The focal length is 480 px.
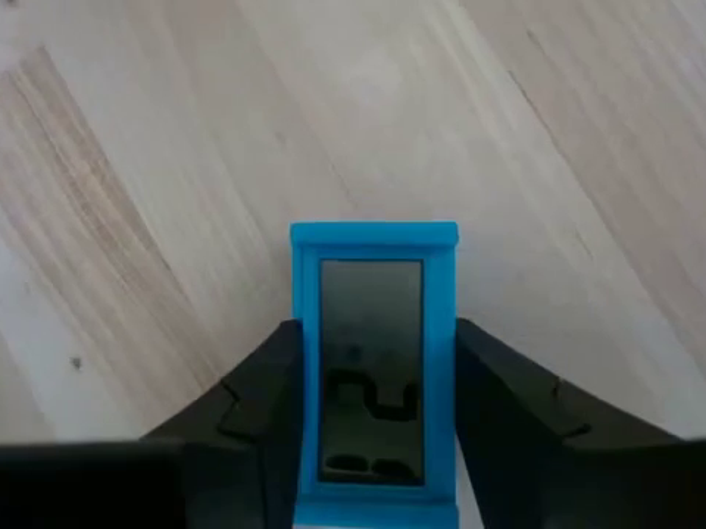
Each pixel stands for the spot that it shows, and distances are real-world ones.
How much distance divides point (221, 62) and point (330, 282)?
0.063 meters

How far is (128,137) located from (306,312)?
0.213 ft

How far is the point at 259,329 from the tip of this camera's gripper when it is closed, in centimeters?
3.0

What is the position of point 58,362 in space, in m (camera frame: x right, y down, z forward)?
(-0.074, 0.025, 0.117)

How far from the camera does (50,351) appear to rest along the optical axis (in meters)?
0.117

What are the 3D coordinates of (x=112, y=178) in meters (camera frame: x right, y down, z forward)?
(-0.060, -0.022, 0.117)

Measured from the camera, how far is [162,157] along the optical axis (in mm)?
117

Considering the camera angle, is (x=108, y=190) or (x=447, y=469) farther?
(x=108, y=190)

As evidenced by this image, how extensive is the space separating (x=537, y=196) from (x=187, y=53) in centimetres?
9.2

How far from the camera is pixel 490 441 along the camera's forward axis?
0.080 metres

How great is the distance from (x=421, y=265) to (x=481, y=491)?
4.4 centimetres

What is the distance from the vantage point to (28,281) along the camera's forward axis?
0.118 m

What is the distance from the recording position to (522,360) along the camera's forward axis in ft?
0.274

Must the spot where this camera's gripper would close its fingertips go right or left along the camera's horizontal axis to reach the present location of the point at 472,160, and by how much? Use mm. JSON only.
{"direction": "right", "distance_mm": 22}

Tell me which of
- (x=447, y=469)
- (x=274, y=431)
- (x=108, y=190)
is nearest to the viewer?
(x=274, y=431)

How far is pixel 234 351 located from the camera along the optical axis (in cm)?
11.5

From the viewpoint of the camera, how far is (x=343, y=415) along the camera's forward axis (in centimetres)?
10.0

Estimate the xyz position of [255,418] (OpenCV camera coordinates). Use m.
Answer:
(-0.013, 0.021, 0.063)

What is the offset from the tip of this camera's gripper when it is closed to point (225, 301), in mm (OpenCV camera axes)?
(-38, -9, 6)

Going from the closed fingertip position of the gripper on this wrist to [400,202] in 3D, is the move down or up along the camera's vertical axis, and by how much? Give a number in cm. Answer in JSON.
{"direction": "up", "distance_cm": 3.3}

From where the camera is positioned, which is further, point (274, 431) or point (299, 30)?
point (299, 30)

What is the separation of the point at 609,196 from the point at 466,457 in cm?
6.9

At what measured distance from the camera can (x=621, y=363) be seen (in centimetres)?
11.2

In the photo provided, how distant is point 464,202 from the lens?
0.114 metres

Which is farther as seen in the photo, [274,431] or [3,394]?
[3,394]

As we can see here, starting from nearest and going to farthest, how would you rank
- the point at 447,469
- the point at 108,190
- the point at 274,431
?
1. the point at 274,431
2. the point at 447,469
3. the point at 108,190
